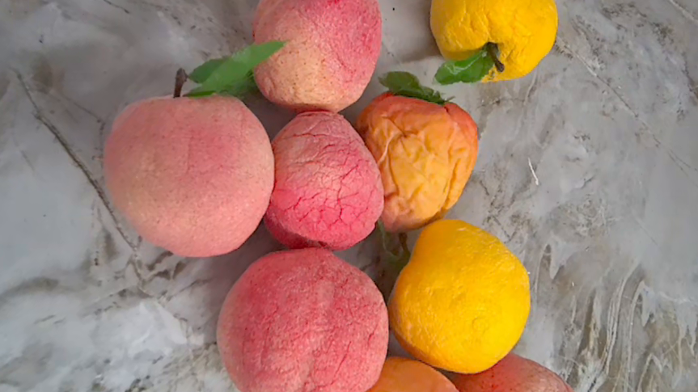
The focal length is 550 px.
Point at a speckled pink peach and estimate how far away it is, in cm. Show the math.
Position in the image: (317, 10)
Opposite edges: (253, 37), (381, 37)
Apparent size = 381 - 253 = 128 px
Physical size ≈ 6.0 cm
Depth = focal length × physical size / apparent size = 550 × 6.0 / 128 = 25.8 cm
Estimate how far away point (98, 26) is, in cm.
26.2
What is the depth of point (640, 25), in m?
0.450
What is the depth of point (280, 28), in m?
0.244
